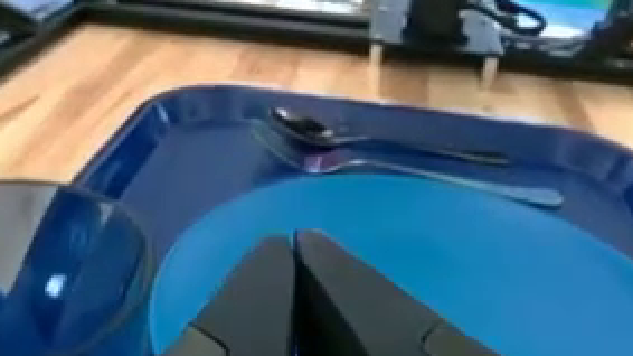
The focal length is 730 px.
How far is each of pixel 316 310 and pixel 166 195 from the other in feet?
1.237

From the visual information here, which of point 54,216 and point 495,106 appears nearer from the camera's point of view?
point 54,216

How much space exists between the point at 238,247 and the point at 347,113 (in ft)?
0.736

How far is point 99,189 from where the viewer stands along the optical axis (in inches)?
16.73

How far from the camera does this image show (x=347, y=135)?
22.01 inches

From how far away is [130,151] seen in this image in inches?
18.65

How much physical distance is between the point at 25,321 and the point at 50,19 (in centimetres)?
52.8

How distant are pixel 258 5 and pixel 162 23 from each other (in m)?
0.115

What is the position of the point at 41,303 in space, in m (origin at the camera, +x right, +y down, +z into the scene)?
(-0.092, 0.042, 0.235)

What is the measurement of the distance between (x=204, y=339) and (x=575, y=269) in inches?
14.17

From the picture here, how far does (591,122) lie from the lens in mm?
639

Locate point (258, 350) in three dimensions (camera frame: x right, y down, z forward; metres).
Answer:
(-0.006, 0.016, 0.069)

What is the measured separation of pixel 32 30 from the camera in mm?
647

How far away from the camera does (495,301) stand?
0.385 meters

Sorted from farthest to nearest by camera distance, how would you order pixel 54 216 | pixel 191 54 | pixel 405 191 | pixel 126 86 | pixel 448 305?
pixel 191 54
pixel 126 86
pixel 405 191
pixel 448 305
pixel 54 216

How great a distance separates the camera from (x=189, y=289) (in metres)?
0.341

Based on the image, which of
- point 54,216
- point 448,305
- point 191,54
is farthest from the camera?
point 191,54

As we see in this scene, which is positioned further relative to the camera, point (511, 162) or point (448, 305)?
point (511, 162)

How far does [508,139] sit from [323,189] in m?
0.192

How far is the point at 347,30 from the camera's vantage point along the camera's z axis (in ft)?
2.476

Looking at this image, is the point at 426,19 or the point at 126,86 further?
the point at 426,19

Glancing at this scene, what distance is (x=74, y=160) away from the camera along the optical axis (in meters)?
0.481

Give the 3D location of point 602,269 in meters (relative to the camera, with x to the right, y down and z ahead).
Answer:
(0.143, 0.046, 0.393)
